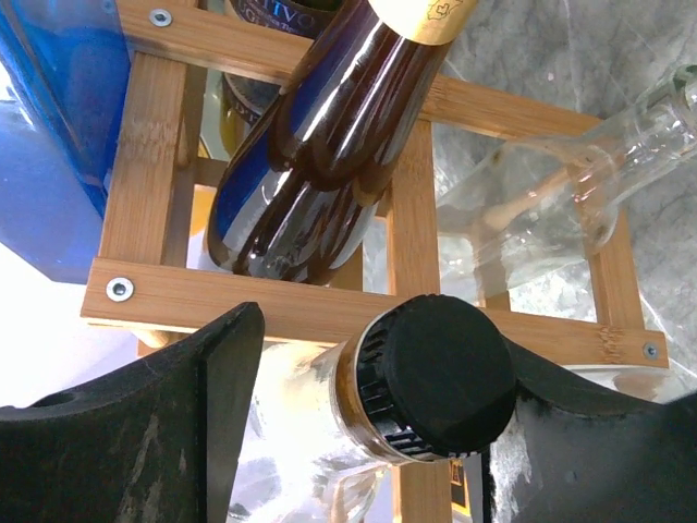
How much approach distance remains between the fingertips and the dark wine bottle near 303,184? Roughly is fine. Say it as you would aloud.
Six centimetres
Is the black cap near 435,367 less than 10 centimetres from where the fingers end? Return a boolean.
True
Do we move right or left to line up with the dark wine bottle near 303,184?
Left
